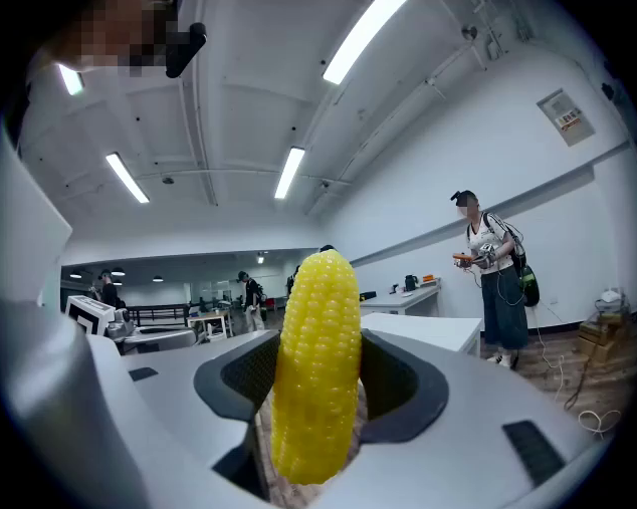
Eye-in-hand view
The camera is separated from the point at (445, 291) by 1.7m.
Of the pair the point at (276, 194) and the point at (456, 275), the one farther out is the point at (276, 194).
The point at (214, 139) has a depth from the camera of 1.7m.
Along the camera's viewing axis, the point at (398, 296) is 1.7m out.
